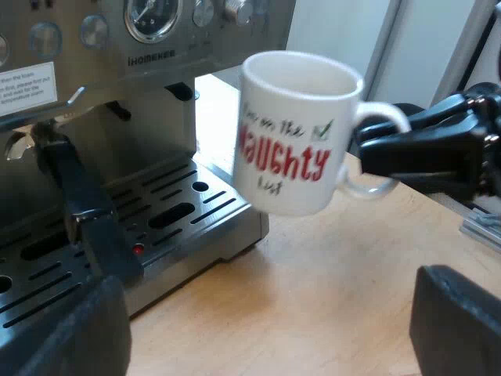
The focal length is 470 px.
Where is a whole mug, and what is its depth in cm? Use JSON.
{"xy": [301, 107], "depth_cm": 28.7}
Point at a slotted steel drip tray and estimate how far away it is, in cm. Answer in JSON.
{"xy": [190, 219], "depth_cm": 48.4}
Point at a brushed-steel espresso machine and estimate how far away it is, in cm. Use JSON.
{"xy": [98, 74], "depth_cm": 28.7}
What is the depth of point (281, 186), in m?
0.325
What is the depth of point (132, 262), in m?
0.249
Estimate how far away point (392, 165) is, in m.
0.315
